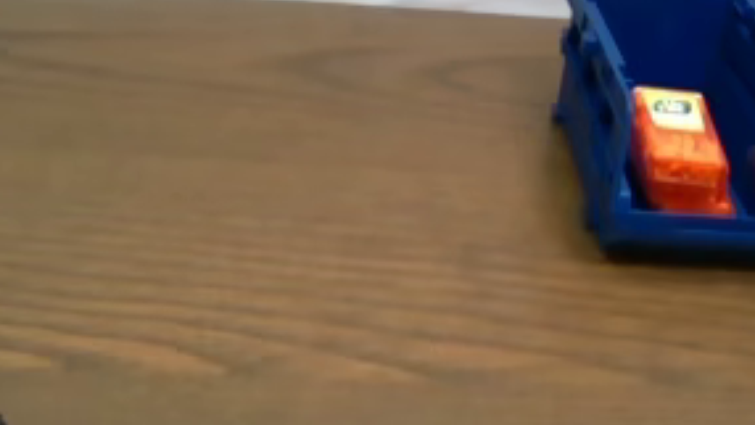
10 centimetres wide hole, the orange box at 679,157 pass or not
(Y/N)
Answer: Y.
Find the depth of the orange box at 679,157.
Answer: About 393 millimetres.
